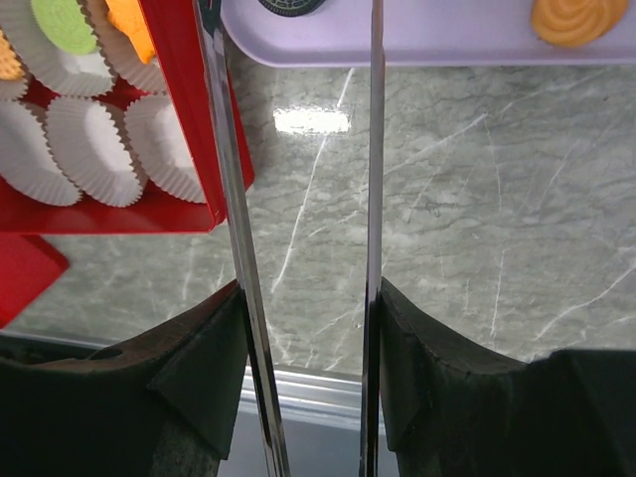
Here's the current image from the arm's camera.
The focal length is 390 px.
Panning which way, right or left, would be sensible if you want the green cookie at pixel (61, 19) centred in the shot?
left
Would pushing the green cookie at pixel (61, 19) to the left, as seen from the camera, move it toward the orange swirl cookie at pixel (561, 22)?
no
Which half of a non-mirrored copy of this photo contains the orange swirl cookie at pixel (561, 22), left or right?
right
